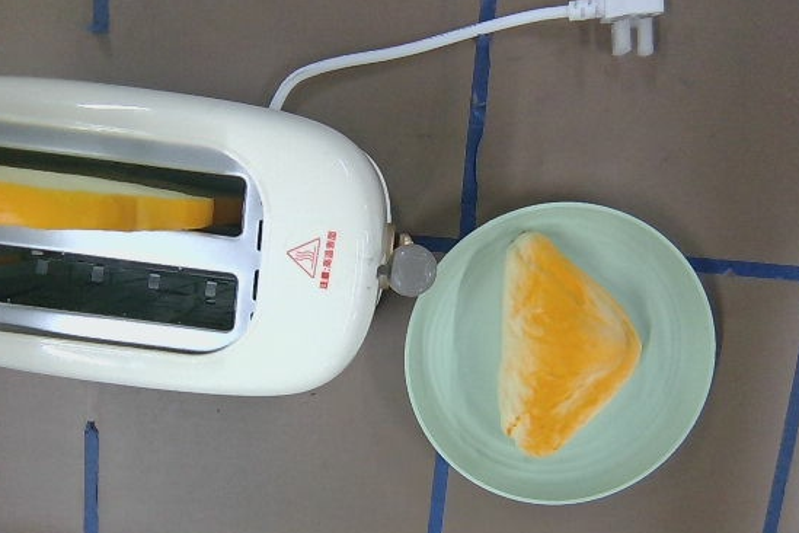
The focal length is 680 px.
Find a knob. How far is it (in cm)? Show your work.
Location: (414, 271)
Edge pixels: (407, 295), (418, 246)
Size in the image = √((418 − 407)² + (295 − 246)²) = 50 px
Real size ≈ 2.4 cm
Depth = focal length × real size ÷ size in the image = 680 × 2.4 ÷ 50 = 32.6 cm
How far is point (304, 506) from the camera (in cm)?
47.7
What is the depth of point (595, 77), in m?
0.42
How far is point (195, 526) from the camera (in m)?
0.48
